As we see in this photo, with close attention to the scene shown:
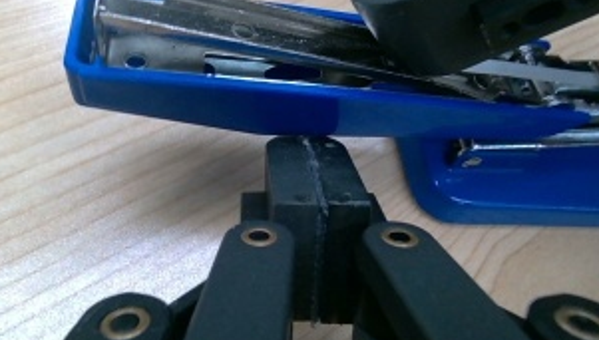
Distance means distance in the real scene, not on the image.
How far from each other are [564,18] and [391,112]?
3.2 cm

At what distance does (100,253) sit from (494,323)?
87 mm

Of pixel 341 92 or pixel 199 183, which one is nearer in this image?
pixel 341 92

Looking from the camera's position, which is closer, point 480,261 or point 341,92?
point 341,92

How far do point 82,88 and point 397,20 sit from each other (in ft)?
0.188

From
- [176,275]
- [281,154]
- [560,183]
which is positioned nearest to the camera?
[281,154]

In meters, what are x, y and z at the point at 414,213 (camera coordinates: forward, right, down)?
(0.120, 0.031, 0.012)

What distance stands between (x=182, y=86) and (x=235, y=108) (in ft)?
0.038

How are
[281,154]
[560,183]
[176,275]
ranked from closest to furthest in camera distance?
1. [281,154]
2. [176,275]
3. [560,183]

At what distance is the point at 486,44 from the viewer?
8.0cm

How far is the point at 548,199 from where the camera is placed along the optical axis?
0.386 ft

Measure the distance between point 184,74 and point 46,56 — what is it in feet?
0.261

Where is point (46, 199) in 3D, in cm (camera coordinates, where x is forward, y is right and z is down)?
(10.2, -6.3, 0.8)

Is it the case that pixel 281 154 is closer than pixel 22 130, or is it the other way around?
pixel 281 154

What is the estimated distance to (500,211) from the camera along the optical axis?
0.116 meters

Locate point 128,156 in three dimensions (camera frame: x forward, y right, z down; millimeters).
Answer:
(113, -46, -4)

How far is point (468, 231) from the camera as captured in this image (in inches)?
4.75

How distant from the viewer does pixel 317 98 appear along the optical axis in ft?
0.259

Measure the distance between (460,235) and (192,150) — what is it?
0.076m

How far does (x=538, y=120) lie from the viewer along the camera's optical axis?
0.338ft

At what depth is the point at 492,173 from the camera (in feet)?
0.388

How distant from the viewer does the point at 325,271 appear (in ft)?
0.215

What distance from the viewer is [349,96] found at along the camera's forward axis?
0.270 ft
